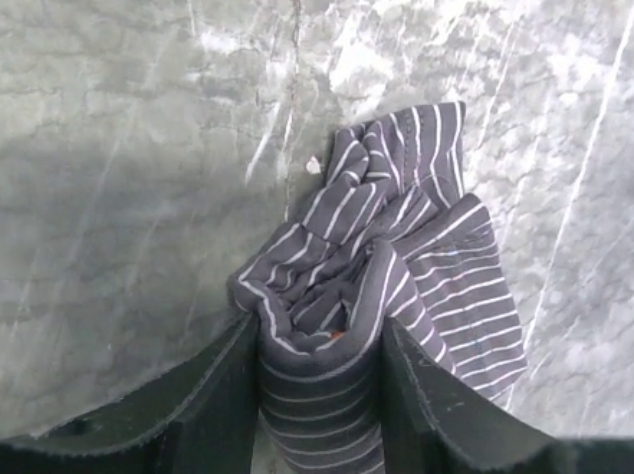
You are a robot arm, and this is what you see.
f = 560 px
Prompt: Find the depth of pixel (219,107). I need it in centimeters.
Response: It's about 14.8 centimeters away.

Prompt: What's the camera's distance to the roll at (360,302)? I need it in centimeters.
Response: It's 14.9 centimeters away.

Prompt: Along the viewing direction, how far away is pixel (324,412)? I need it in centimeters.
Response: Depth: 13.7 centimeters.

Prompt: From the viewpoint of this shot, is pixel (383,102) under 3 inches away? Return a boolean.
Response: false

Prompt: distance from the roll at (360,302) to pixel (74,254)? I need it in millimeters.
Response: Best guess: 71 millimeters.

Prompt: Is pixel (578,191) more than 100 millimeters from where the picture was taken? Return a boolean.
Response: true

